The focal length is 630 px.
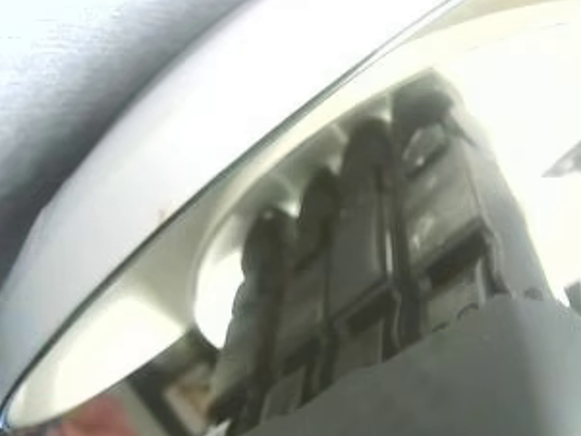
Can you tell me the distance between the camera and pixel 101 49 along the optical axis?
0.326 feet

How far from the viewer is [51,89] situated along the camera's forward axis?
97 millimetres

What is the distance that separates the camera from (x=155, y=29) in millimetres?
106

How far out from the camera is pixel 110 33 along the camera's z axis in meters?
0.098
